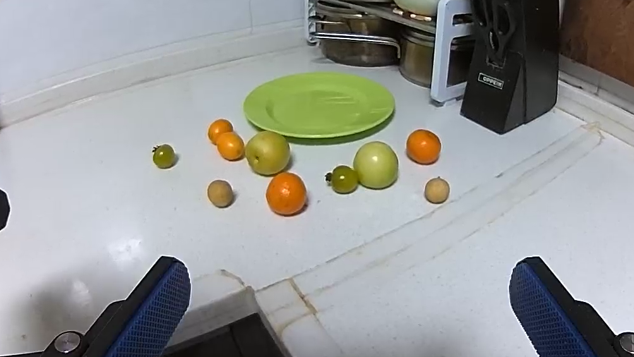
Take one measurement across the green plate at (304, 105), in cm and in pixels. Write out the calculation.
Real span ≈ 21.9 cm
Opposite edges: (244, 105), (394, 105)
Span in the image = 394 - 244 = 150 px
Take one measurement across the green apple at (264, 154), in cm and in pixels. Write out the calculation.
Real span ≈ 4.8 cm
Opposite edges: (248, 162), (287, 143)
Span in the image = √((287 - 248)² + (162 - 143)²) = 43 px
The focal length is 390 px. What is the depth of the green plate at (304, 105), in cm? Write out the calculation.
Depth = focal length × real span / span in the image = 390 × 21.9 / 150 = 56.9 cm
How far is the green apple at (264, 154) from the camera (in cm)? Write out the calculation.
Depth = focal length × real span / span in the image = 390 × 4.8 / 43 = 43.5 cm
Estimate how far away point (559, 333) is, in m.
0.074
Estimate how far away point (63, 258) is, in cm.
29.7
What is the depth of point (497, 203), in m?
0.395
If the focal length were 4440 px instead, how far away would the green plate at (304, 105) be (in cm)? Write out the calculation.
Depth = focal length × real span / span in the image = 4440 × 21.9 / 150 = 648.2 cm
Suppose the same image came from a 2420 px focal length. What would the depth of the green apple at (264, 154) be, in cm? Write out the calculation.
Depth = focal length × real span / span in the image = 2420 × 4.8 / 43 = 270.1 cm
